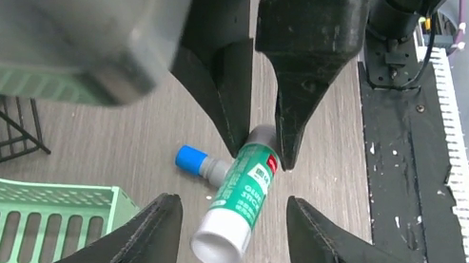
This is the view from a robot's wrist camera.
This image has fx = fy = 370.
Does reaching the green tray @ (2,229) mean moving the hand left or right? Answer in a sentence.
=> Horizontally, the green tray @ (2,229) is offset from the gripper to the left.
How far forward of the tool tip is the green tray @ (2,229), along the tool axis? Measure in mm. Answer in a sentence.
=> Counting only the direction the gripper points, the green tray @ (2,229) is ahead of the jaw tips by 126 mm.
